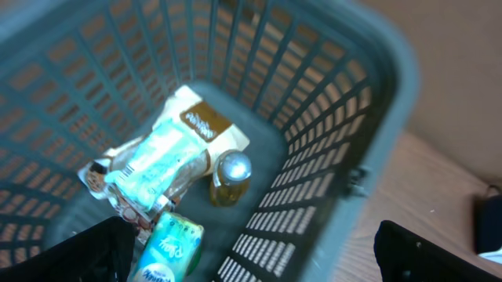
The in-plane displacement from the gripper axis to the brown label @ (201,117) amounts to 8.3 cm left and 7.8 cm down.
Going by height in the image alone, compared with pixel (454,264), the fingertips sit higher.
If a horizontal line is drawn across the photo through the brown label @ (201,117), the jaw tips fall below it.
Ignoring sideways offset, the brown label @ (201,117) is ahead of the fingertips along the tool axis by 32.3 cm.
